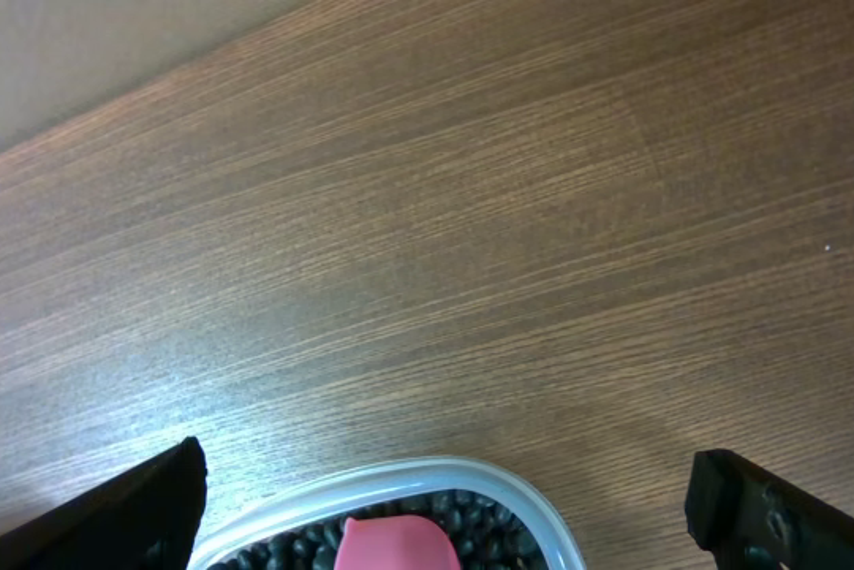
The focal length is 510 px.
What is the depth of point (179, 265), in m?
0.312
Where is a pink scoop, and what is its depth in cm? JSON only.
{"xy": [399, 543], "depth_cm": 18.4}
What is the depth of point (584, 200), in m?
0.261
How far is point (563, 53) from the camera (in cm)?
28.1
